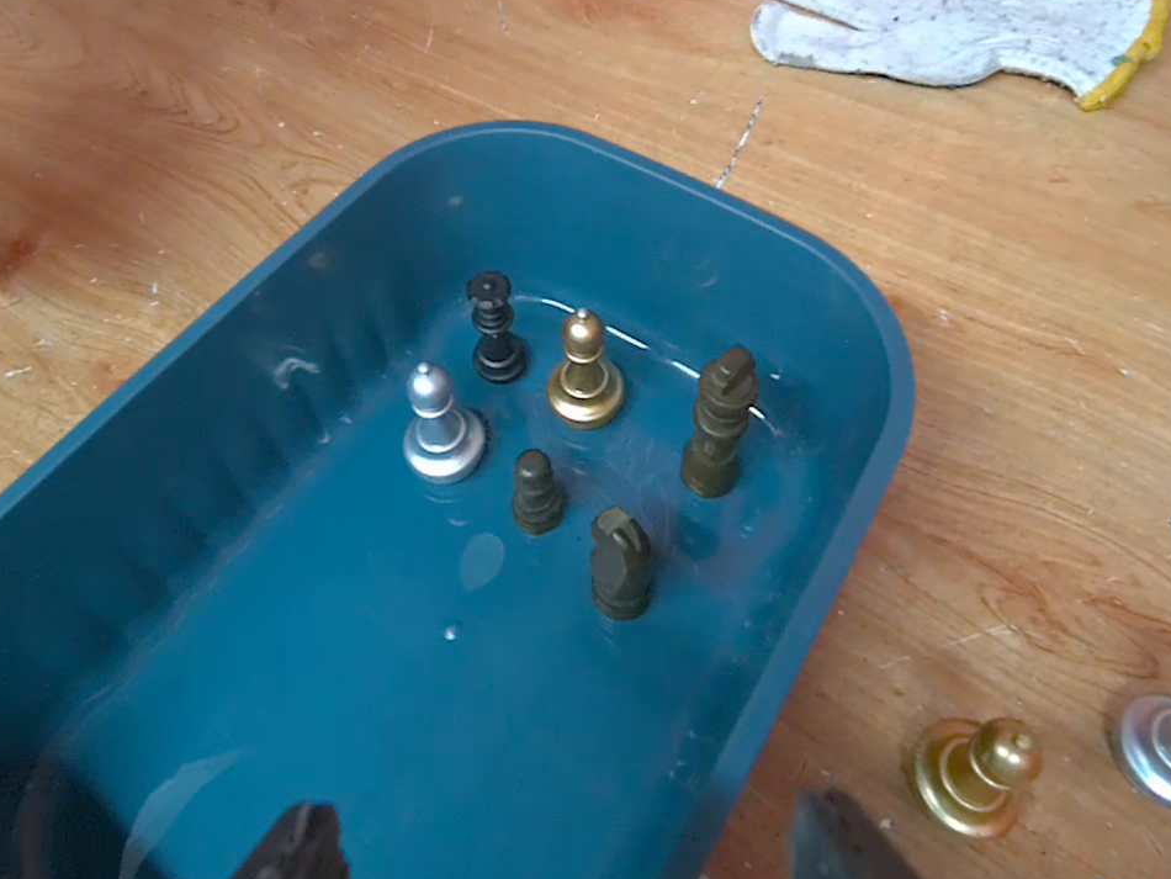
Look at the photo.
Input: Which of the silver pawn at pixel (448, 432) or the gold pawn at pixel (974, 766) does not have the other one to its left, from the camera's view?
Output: the silver pawn
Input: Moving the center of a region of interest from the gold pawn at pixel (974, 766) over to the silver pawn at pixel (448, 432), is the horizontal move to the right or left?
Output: left
